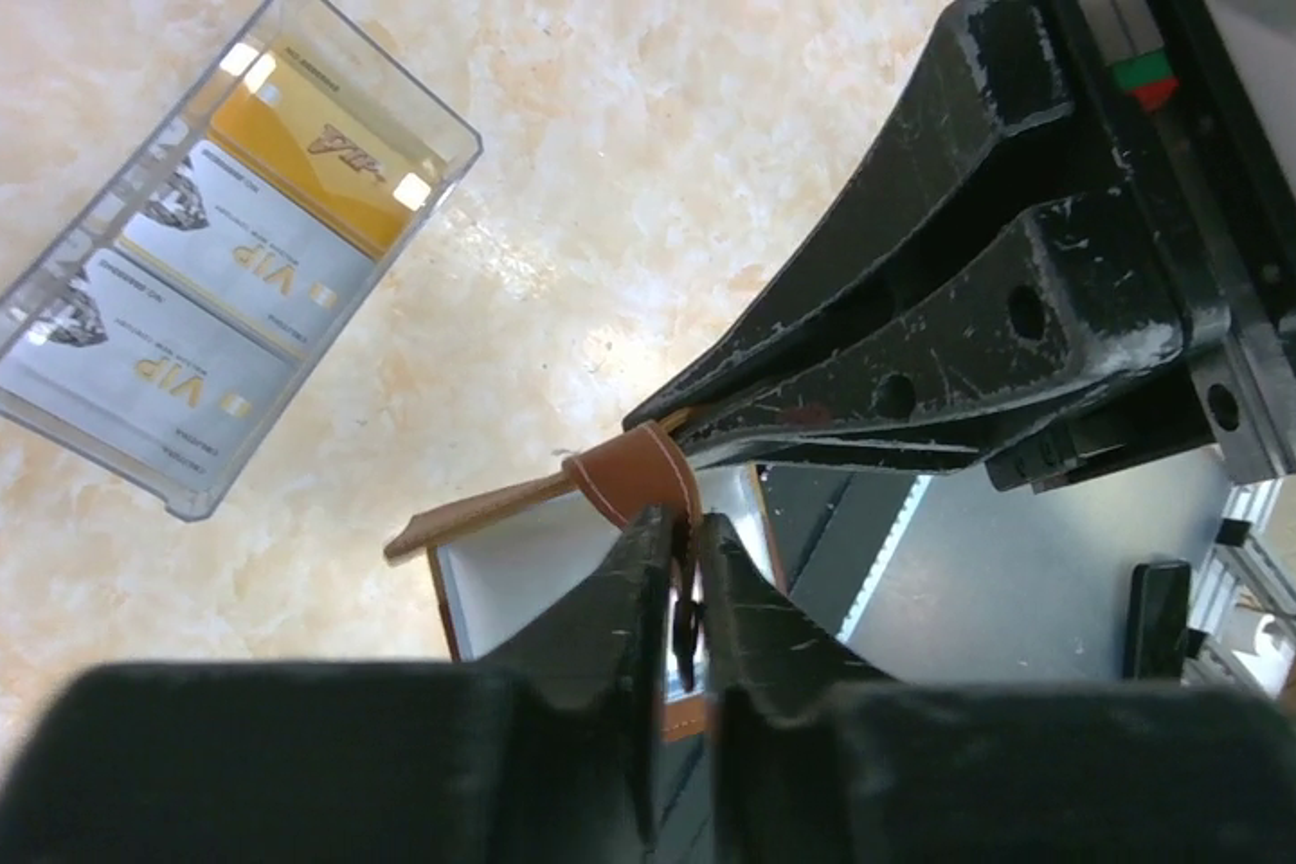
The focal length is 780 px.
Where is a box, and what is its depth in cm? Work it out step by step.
Pixel: (144, 350)
Edge pixels: (66, 446), (401, 69)
Apparent span = √((401 - 66)² + (446 - 69)²) = 504 px
Physical span ≈ 22.5 cm
Depth = focal length · physical span / apparent span = 780 · 22.5 / 504 = 34.8 cm
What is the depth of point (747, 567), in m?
0.110
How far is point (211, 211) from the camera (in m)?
0.332
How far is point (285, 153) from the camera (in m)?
0.340
